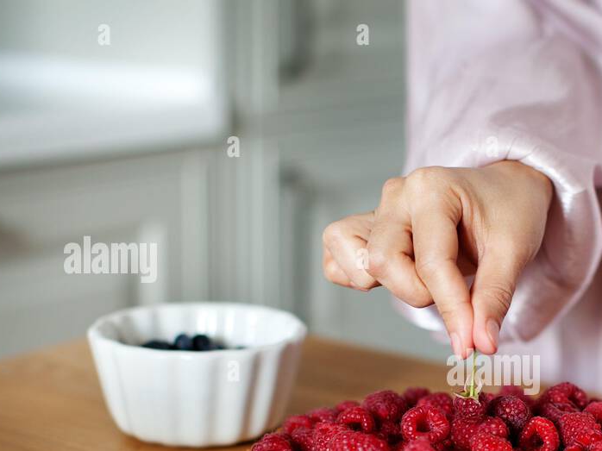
Measured end to end, the white ceramic bowl located at (197, 377) is approximately 0.10 m.
Seen from the camera, the raspberry located at (354, 450) lies at a depth of 0.75 m.
